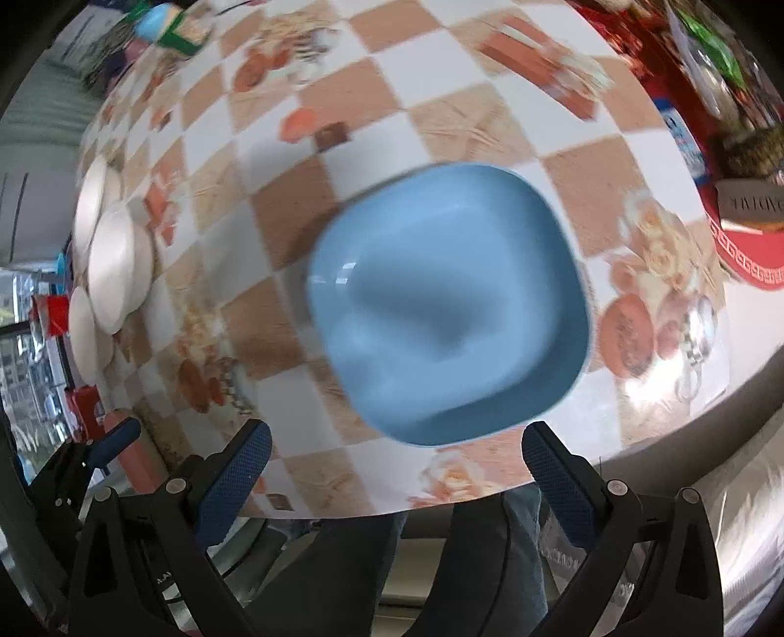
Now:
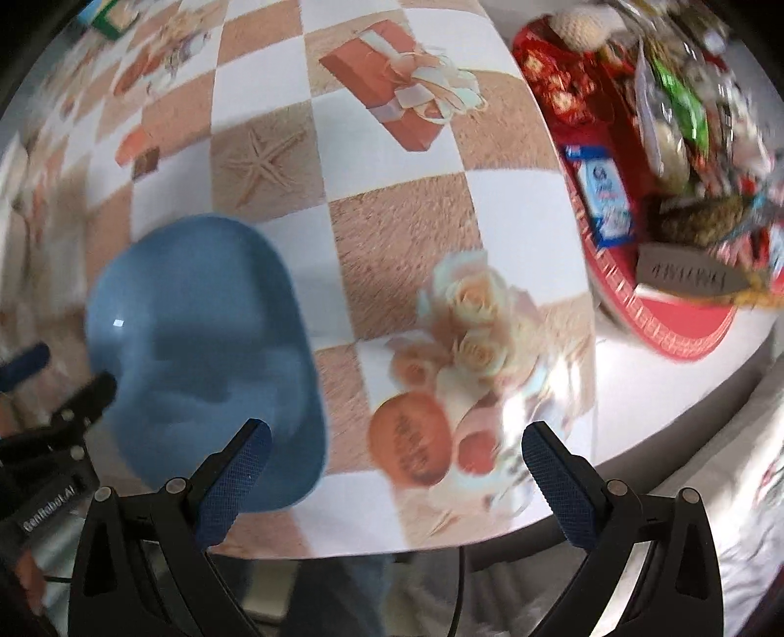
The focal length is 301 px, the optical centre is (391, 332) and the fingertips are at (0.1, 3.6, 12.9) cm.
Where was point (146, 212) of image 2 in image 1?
[351, 176]
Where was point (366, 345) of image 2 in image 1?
[591, 262]
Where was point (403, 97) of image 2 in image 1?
[561, 79]
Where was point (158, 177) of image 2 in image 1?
[355, 145]
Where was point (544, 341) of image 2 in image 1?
[692, 249]
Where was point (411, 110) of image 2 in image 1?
[572, 90]
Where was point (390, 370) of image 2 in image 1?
[609, 279]
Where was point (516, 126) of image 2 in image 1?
[637, 99]
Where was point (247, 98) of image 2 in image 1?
[425, 79]
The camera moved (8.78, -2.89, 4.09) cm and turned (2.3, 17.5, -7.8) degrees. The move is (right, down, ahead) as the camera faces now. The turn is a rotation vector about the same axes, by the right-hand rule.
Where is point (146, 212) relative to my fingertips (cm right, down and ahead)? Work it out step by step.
Match in image 1: (351, 176)
Lens distortion: too large to triangulate
Depth ≈ 13.4 cm
Right of the camera ≈ -15.8 cm
Down from the camera ≈ -7.7 cm
Offset = (right, down, depth) − fingertips = (-15.8, -7.7, 13.4) − (0.1, 3.6, 12.9) = (-15.9, -11.3, 0.5) cm
Would the fingertips close on that exact spot? no
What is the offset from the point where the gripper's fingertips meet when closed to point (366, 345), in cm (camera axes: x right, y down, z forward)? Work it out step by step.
Match in image 1: (591, 262)
Lens distortion: too large to triangulate
Depth ≈ 14.3 cm
Right of the camera = (x − centre x) × depth ÷ focal length = (366 − 391) × 14.3 ÷ 301 = -1.2 cm
Down from the camera = (y − centre y) × depth ÷ focal length = (345 − 332) × 14.3 ÷ 301 = 0.6 cm
Offset = (right, down, depth) − fingertips = (-1.2, 0.6, 14.3) − (0.1, 3.6, 12.9) = (-1.3, -3.0, 1.4) cm
Would the fingertips close on that exact spot? no
